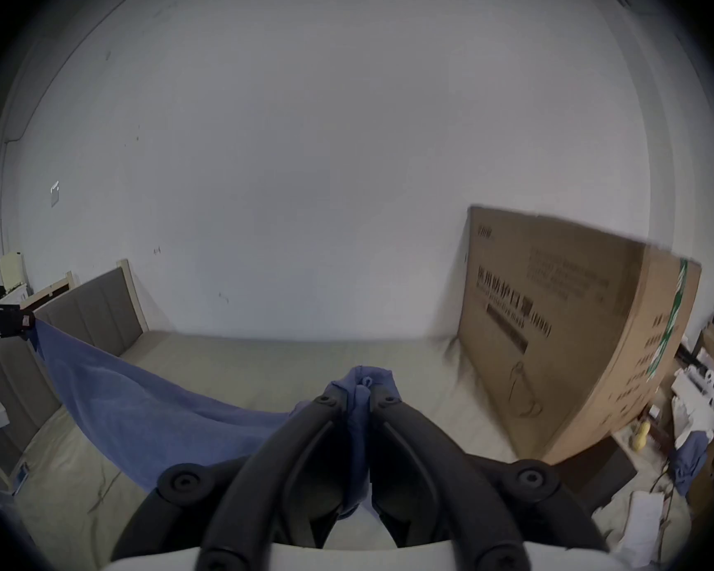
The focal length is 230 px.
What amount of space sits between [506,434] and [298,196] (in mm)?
899

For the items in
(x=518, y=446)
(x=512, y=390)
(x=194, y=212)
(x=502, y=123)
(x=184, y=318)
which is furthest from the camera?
(x=184, y=318)

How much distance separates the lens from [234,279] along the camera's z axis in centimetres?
81.3

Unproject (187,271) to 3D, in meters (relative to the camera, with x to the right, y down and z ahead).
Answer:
(-0.695, -0.060, 0.805)

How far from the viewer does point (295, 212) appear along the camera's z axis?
2.394 feet

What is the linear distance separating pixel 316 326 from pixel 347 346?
141 millimetres

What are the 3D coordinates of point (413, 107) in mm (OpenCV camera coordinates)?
(181, -567, 597)

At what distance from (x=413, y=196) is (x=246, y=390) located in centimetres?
78.3

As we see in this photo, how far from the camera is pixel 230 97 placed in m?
0.577

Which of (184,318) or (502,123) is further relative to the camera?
(184,318)

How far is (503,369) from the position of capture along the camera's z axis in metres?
0.505

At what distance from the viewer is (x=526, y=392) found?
0.390 metres

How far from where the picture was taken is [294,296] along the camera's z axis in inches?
32.70

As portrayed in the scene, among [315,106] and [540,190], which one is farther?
[540,190]

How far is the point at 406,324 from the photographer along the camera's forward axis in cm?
86.3

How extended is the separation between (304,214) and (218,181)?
350mm

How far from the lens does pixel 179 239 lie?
0.758 metres

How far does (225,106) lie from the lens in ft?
1.932

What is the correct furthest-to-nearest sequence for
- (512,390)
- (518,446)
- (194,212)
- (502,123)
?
(194,212), (502,123), (512,390), (518,446)

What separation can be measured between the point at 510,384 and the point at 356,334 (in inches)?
22.21

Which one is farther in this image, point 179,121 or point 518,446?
point 179,121

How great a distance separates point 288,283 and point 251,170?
41.7 centimetres

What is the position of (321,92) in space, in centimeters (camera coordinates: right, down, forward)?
(-11.3, -62.3, 58.5)
